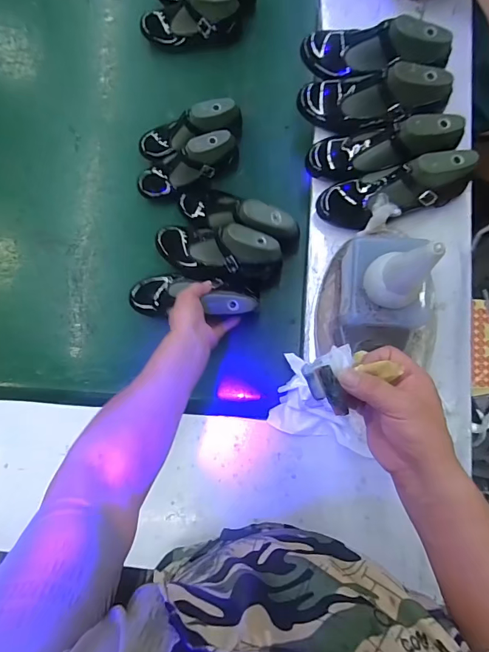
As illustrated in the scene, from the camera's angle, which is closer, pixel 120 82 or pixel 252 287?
pixel 252 287

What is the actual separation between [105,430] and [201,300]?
28.0 centimetres

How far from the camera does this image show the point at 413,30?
60.2cm

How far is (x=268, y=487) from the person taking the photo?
62.6 centimetres

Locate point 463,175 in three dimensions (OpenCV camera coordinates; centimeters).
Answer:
(32.7, -22.5, 61.4)

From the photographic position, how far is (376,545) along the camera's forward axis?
596mm

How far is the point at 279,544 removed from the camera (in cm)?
34.1

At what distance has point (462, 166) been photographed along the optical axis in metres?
0.585

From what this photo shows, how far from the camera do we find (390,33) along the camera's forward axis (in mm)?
613

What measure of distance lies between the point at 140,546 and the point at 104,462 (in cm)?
33.4

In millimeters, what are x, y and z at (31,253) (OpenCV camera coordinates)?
(-412, -141, 769)

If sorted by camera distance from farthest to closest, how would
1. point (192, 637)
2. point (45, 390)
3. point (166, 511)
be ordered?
point (45, 390) > point (166, 511) > point (192, 637)

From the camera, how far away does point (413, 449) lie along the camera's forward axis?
1.143ft

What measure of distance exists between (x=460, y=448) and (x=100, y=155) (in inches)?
32.39

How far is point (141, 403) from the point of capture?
0.433 m

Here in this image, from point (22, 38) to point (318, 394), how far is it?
3.177 feet

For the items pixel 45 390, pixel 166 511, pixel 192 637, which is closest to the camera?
pixel 192 637

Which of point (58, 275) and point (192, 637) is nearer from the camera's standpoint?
point (192, 637)

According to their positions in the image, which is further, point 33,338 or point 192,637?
point 33,338

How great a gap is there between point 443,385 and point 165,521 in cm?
48.5

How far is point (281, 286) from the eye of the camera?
715 millimetres

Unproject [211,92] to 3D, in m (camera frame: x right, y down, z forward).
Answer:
(-0.066, -0.459, 0.796)

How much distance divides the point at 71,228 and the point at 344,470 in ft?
2.167
